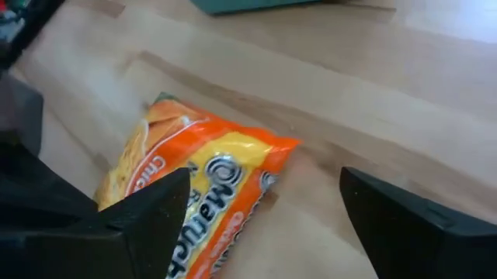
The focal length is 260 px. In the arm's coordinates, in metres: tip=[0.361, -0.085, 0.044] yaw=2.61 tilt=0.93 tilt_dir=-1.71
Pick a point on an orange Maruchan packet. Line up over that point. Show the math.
Orange Maruchan packet: at (234, 155)
Spot straight below the gripper: (304, 204)
Offset right in the picture ≈ -0.030 m
Offset up in the picture ≈ 0.025 m
Picture right, in the arm's axes = (cos(yaw), sin(yaw)) = (cos(2.61), sin(2.61)) = (-0.862, 0.507)
Picture up, in the arm's axes = (-sin(yaw), cos(yaw)) = (-0.507, -0.862)
Move = offset right × picture right + offset up × picture up = -0.030 × (-0.862, 0.507) + 0.025 × (-0.507, -0.862) = (0.013, -0.037) m
New position = tip + move = (0.361, -0.085) + (0.013, -0.037) = (0.374, -0.122) m
Length of the move = √(0.013² + (-0.037)²) = 0.039 m
Lined up to begin with (within 0.02 m)? 0.039 ≥ 0.02, so no
